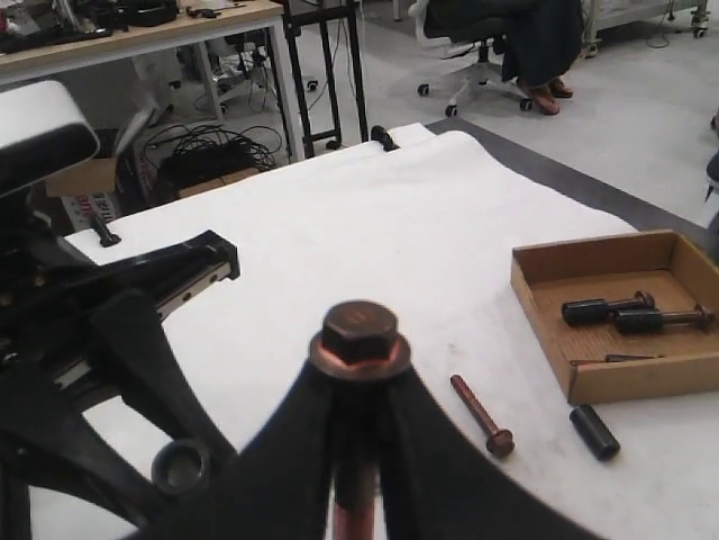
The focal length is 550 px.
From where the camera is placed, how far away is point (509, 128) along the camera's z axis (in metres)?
2.598

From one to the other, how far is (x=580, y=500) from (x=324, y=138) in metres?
2.399

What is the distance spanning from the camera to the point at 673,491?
350 mm

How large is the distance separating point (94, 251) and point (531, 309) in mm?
496

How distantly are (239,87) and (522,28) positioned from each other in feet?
5.208

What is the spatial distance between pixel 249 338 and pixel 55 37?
1479 mm

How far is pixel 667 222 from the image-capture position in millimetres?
598

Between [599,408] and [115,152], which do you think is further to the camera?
[115,152]

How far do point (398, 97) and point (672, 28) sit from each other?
2028 millimetres

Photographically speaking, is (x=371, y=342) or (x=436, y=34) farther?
(x=436, y=34)

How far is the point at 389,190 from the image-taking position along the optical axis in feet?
2.339

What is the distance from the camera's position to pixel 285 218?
67.7 cm

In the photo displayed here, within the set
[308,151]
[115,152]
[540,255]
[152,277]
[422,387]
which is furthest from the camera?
[308,151]

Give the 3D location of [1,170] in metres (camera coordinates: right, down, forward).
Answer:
(-0.115, -0.024, 0.177)

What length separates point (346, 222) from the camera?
657mm

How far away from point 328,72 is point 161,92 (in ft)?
3.764

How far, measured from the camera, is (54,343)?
0.204 meters

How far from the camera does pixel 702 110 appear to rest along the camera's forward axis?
2.559 m

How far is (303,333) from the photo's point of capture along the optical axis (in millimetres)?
502

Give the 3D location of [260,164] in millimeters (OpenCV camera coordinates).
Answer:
(-388, -309, 2101)

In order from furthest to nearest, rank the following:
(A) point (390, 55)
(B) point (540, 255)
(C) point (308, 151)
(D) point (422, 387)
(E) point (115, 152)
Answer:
(A) point (390, 55), (C) point (308, 151), (E) point (115, 152), (B) point (540, 255), (D) point (422, 387)

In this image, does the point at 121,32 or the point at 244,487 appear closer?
the point at 244,487

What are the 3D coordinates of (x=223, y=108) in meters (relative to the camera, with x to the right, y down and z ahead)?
(-0.769, -0.762, 3.059)
